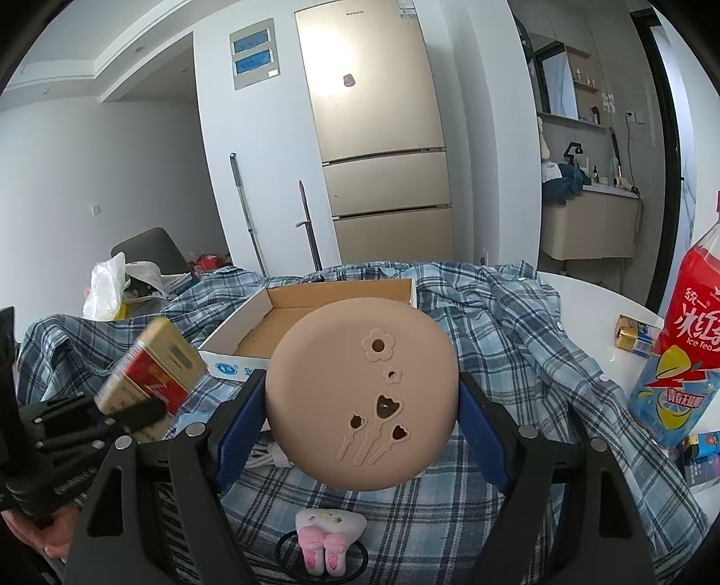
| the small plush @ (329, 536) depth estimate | 119 mm |
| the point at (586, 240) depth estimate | 1094 mm |
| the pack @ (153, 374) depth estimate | 147 mm |
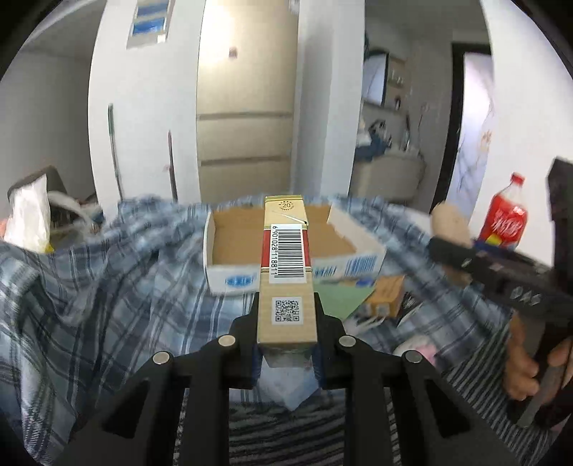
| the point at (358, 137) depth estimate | 1369 mm |
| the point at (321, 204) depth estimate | 444 mm |
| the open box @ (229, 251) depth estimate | 336 mm |
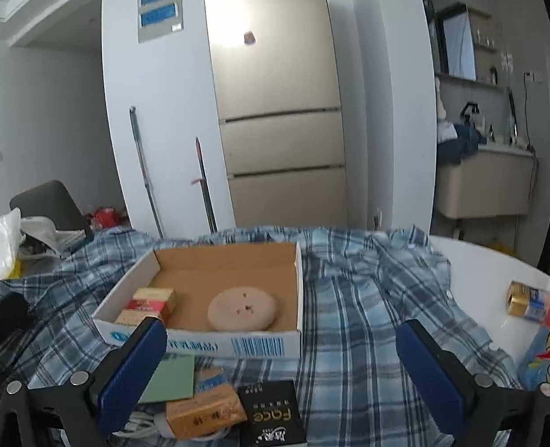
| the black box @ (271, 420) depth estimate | 163 mm |
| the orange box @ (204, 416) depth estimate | 140 mm |
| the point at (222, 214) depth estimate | 1796 mm |
